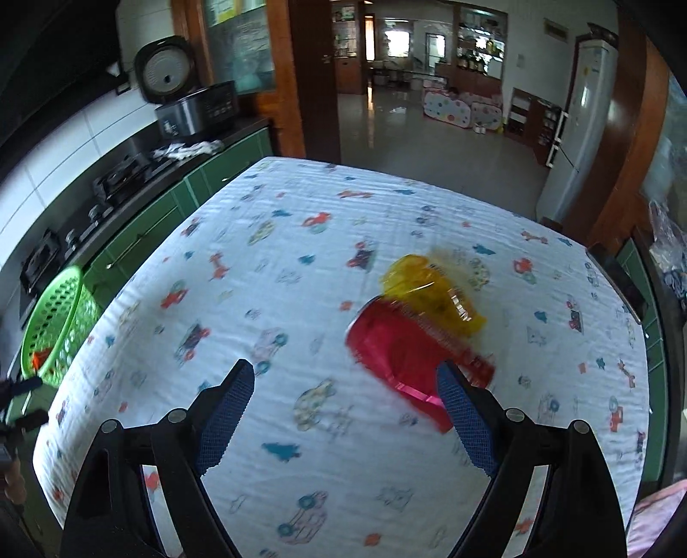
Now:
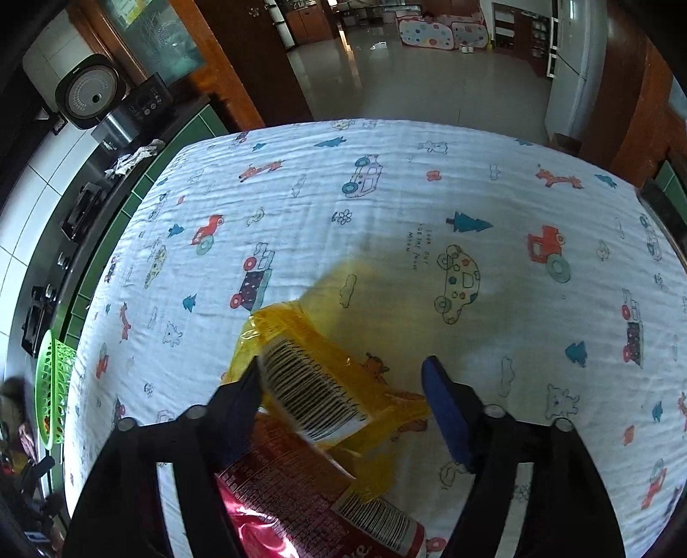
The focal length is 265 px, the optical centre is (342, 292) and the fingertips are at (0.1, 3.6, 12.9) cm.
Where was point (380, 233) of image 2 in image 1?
[440, 245]
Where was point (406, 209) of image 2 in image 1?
[452, 237]
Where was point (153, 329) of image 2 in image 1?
[262, 272]
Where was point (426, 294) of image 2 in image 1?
[464, 276]
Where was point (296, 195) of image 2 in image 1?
[387, 216]
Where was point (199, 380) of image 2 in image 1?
[320, 307]
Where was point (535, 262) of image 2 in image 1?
[516, 273]
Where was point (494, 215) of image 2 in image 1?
[497, 249]
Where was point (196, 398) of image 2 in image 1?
[315, 318]
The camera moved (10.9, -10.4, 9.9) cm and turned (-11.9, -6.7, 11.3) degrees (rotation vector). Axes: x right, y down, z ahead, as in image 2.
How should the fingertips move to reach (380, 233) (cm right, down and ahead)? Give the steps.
In image 1: (440, 245)
Lens distortion: too large to triangulate
Depth by eye: about 17.3 cm
Right of the camera: about 2.6 cm
Down from the camera: about -4.0 cm
Offset = (right, down, depth) - fingertips = (2.6, -4.0, 17.3) - (0.1, 3.6, 12.9) = (2.5, -7.6, 4.4) cm
Would closing now pinch that exact spot? no
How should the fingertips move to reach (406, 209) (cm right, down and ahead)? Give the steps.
In image 1: (452, 237)
Lens distortion: too large to triangulate
Depth by eye: about 17.5 cm
Right of the camera: about 4.5 cm
Down from the camera: about -5.8 cm
Offset = (right, down, depth) - fingertips = (4.5, -5.8, 17.5) - (0.1, 3.6, 12.9) = (4.4, -9.4, 4.6) cm
Would closing now pinch that exact spot? no
